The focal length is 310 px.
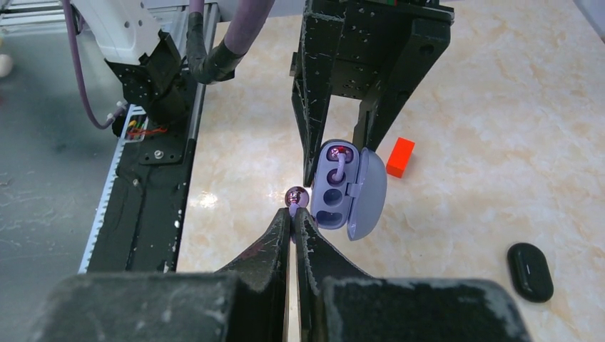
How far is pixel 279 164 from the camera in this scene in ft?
1.532

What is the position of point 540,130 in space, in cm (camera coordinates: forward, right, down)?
(45.8, 35.7, -6.4)

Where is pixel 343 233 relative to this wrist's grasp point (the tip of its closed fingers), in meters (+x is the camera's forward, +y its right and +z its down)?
(0.260, 0.058, 0.059)

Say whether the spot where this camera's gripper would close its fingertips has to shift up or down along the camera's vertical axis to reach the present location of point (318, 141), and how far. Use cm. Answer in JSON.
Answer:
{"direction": "up", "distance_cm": 4.2}

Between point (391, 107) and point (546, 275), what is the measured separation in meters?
0.309

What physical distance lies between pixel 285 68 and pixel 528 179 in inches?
16.57

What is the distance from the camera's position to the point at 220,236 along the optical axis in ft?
1.381

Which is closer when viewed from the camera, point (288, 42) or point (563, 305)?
point (563, 305)

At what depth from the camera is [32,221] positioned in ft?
1.464

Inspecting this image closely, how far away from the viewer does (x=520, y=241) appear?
15.15 inches

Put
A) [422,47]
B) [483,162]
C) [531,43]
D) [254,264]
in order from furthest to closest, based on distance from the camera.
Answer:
[531,43] > [483,162] > [422,47] > [254,264]

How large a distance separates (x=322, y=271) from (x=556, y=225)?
0.451m

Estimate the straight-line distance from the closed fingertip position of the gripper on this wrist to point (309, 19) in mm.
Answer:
99

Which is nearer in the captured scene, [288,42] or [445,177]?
[445,177]

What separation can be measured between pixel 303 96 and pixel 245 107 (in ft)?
1.122

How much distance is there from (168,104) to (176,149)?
70 mm

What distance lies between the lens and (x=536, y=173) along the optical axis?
42.6 cm

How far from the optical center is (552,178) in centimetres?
42.1

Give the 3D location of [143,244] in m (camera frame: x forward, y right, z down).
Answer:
(0.421, -0.218, 0.097)

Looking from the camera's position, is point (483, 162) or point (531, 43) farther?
point (531, 43)

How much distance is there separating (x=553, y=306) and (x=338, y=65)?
0.374 meters

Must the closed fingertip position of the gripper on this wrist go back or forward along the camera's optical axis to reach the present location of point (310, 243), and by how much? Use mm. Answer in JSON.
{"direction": "back", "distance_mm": 51}

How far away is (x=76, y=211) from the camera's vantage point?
44.9 cm

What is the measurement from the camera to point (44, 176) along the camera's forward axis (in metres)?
0.484

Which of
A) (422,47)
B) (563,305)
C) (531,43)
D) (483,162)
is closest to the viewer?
(422,47)

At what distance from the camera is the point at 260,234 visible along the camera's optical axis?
16.42 inches

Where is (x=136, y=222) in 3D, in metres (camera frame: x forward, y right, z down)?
(0.435, -0.235, 0.070)
